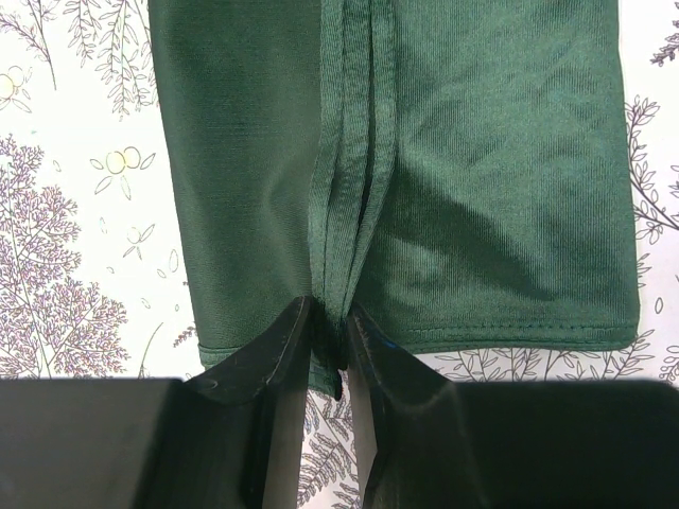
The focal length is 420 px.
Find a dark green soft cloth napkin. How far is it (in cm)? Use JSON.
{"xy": [414, 159], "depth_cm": 14.8}
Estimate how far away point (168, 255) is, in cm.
17.5
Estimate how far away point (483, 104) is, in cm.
14.5
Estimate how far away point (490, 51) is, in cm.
14.3
